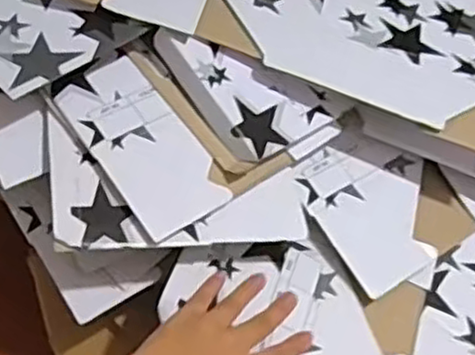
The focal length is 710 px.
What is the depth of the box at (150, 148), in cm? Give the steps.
Edges: (82, 71), (198, 220)
True span ≈ 15.2 cm
Span in pixels = √((198 − 82)² + (220 − 71)²) = 189 px
Depth = focal length × true span ÷ span in pixels = 710 × 15.2 ÷ 189 = 57.1 cm
